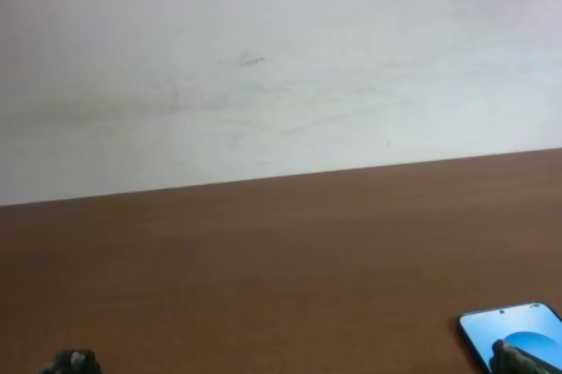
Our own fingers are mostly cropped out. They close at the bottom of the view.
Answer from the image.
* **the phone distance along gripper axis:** 18cm
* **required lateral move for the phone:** right
